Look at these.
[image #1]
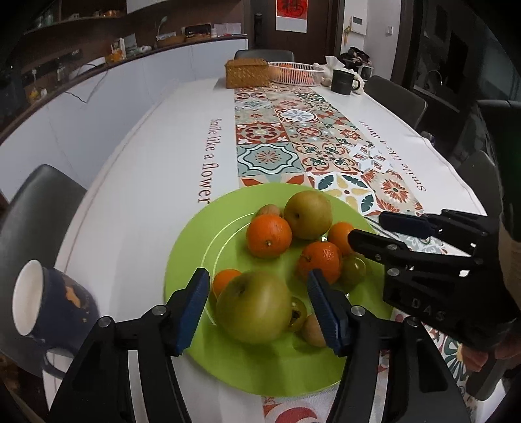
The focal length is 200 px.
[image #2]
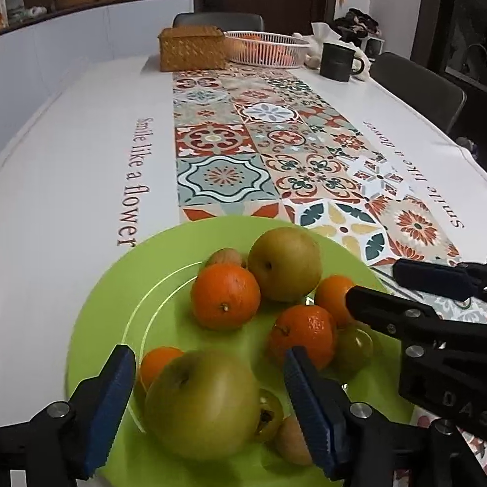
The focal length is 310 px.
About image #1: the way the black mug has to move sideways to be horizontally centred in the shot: left.
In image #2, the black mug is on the right.
